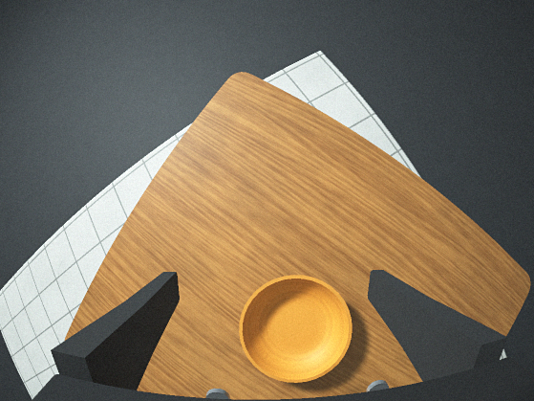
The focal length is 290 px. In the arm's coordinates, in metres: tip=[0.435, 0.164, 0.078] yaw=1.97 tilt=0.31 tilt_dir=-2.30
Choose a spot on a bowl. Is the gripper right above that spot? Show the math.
Bowl: pixel (295, 328)
Spot straight below the gripper: (285, 272)
Error right in the picture ≈ 0.010 m
Error up in the picture ≈ -0.053 m
Picture right, in the arm's axes = (cos(yaw), sin(yaw)) = (cos(1.97), sin(1.97)) = (-0.389, 0.921)
Picture up, in the arm's axes = (-sin(yaw), cos(yaw)) = (-0.921, -0.389)
Move = error right · picture right + error up · picture up = 0.010 · (-0.389, 0.921) + (-0.053) · (-0.921, -0.389) = (0.045, 0.030) m
Goal = tip + move = (0.435, 0.164) + (0.045, 0.030) = (0.480, 0.194) m
Length of the move = √(0.045² + 0.030²) = 0.054 m
Lined up (within 0.02 m)? 0.054 ≥ 0.02, so no
